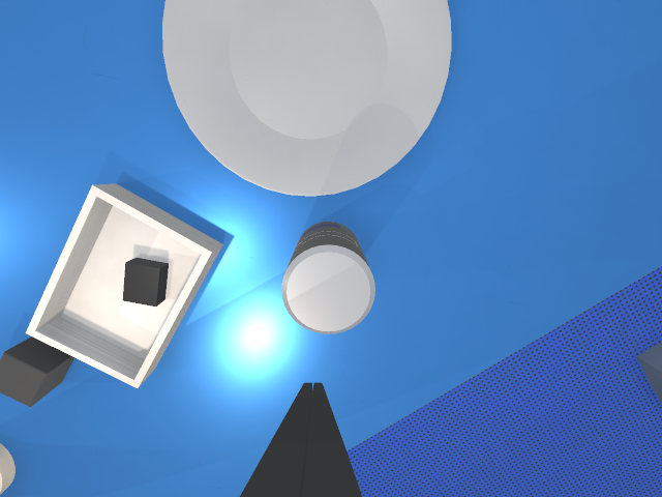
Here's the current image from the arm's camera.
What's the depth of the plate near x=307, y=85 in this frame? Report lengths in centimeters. approx. 31.9 cm
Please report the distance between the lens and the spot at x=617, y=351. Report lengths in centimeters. approx. 117.2 cm
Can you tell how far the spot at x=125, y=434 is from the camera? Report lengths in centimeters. approx. 40.3 cm
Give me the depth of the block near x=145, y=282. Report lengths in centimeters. approx. 34.0 cm
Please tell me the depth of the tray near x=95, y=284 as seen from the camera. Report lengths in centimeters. approx. 36.0 cm
